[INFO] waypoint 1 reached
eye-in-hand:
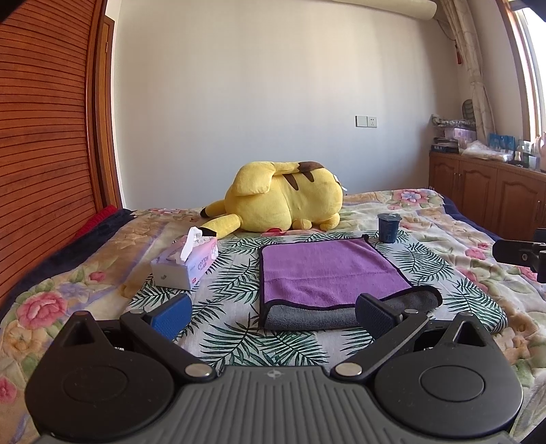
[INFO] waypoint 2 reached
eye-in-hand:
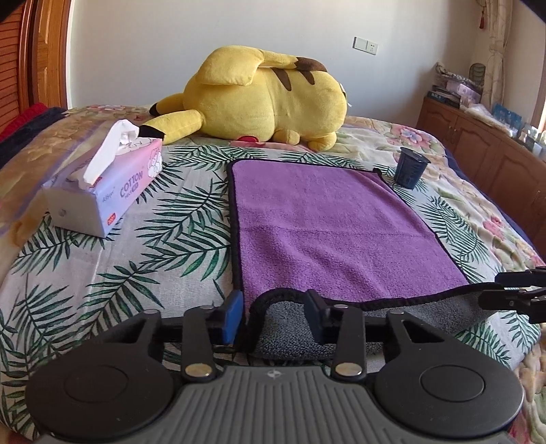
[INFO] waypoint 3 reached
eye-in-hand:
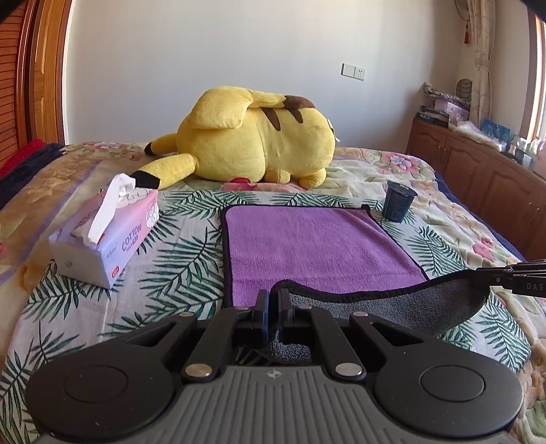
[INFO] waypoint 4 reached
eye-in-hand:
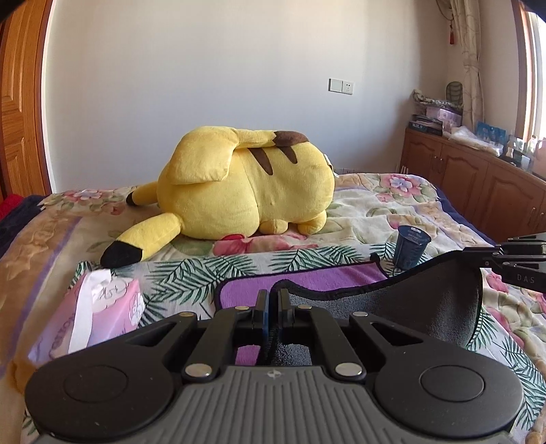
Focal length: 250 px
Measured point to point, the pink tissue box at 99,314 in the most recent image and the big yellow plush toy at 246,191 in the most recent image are 33.0 cm apart.
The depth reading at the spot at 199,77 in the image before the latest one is 116.3 cm.
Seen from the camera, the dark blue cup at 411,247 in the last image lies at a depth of 37.5 cm.
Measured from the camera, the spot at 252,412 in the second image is 4.6 cm away.
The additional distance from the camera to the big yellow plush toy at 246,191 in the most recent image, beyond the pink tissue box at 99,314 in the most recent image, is 26.3 cm.
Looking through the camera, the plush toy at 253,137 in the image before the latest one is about 50.0 cm away.
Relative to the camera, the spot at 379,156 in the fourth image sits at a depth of 156.1 cm.
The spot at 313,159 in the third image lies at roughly 54.9 cm from the camera.
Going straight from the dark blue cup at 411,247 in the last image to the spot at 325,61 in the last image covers 130.3 cm.
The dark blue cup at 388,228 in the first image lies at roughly 58.1 cm from the camera.
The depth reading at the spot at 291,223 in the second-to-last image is 37.8 cm.
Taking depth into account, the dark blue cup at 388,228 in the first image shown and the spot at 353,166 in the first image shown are 121.1 cm apart.
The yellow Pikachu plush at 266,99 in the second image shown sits 46.2 cm from the camera.
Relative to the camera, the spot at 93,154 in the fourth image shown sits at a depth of 113.1 cm.
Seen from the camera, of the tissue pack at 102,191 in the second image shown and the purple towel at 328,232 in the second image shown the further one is the purple towel.
